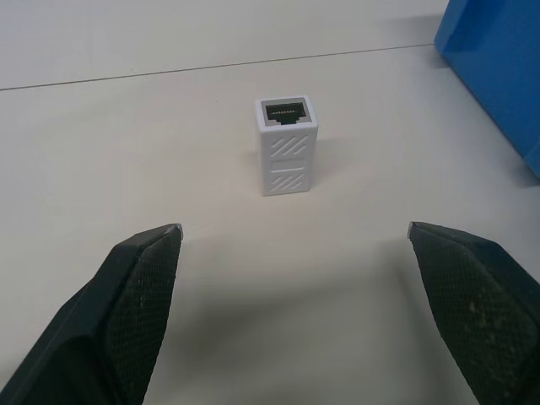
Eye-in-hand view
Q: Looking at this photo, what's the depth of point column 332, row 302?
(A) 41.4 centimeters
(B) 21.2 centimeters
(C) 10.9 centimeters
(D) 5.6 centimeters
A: C
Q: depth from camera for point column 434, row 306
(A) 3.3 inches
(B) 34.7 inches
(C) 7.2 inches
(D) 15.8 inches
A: A
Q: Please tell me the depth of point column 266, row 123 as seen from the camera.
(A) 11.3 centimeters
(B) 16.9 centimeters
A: A
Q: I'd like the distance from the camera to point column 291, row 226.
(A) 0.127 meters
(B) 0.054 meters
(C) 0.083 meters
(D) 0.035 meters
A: A
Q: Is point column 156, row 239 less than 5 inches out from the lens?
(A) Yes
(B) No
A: A
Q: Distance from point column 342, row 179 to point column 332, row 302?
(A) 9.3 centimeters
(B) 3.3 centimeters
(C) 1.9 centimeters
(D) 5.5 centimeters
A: D
